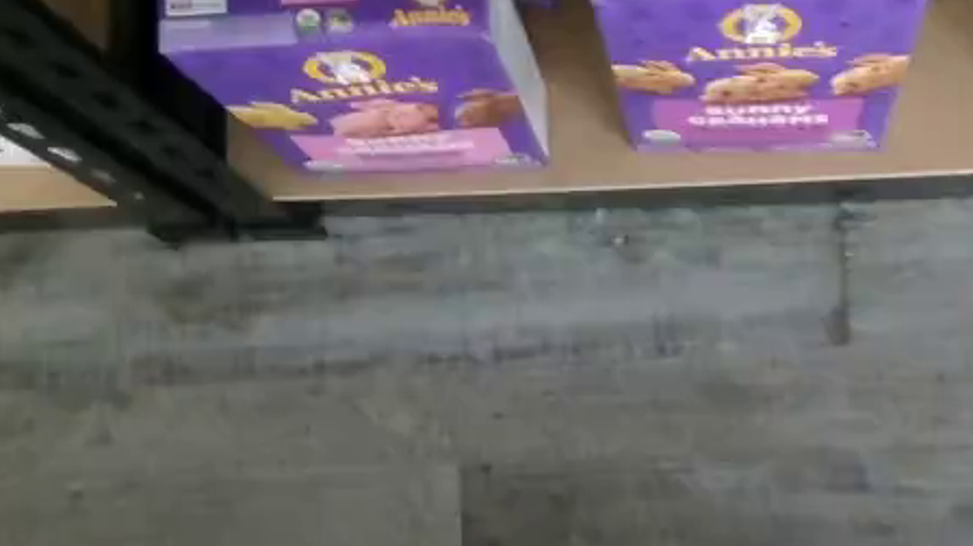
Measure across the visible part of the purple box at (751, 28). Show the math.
Real size ≈ 13.8 cm
Opposite edges: (601, 28), (919, 28)
Apparent size = 919 - 601 = 318 px
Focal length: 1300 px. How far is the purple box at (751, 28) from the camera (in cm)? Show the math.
Depth = focal length × real size / apparent size = 1300 × 13.8 / 318 = 56.4 cm
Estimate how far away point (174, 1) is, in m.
0.54
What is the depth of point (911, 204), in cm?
79.6
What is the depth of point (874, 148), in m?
0.72
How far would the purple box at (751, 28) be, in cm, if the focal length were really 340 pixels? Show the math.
Depth = focal length × real size / apparent size = 340 × 13.8 / 318 = 14.8 cm
